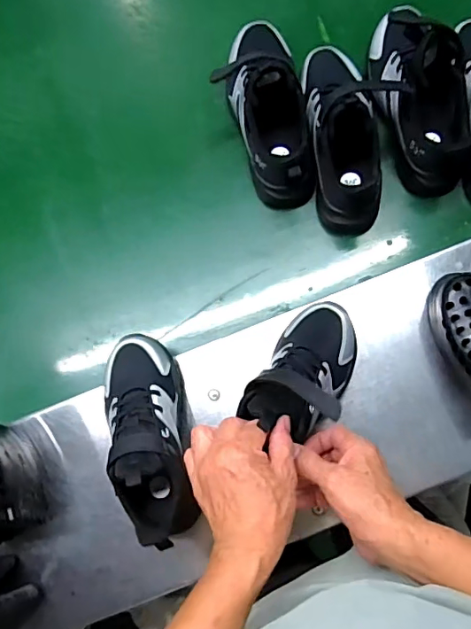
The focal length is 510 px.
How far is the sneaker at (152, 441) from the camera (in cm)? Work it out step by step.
Opposite edges: (137, 333), (162, 550)
Actual size parallel to the image plane ≈ 21.6 cm
Size in the image = sqrt((162 - 137)^2 + (550 - 333)^2) = 218 px
Depth = focal length * actual size / size in the image = 510 * 21.6 / 218 = 50.5 cm
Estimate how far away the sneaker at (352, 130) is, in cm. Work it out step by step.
Opposite edges: (354, 64), (322, 225)
Actual size parallel to the image plane ≈ 17.9 cm
Size in the image = sqrt((354 - 322)^2 + (225 - 64)^2) = 164 px
Depth = focal length * actual size / size in the image = 510 * 17.9 / 164 = 55.7 cm
